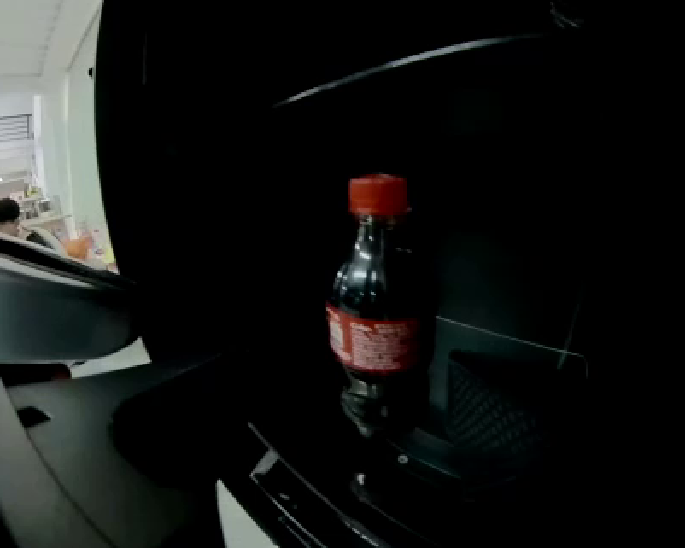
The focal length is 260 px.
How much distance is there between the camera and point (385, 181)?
0.113m

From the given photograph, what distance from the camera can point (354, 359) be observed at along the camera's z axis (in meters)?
0.136

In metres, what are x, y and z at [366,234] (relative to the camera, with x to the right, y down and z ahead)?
(0.012, -0.019, 0.127)

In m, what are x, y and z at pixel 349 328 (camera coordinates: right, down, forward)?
(0.003, 0.028, 0.131)

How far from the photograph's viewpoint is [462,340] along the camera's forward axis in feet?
1.085

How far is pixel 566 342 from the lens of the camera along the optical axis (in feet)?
0.805

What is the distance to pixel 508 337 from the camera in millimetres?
290

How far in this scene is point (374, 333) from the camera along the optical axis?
0.129 metres

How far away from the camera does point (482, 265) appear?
0.947 feet

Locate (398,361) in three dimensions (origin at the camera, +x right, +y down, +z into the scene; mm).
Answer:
(29, 46, 134)

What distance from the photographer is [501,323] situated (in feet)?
0.963

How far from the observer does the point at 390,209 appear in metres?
0.118
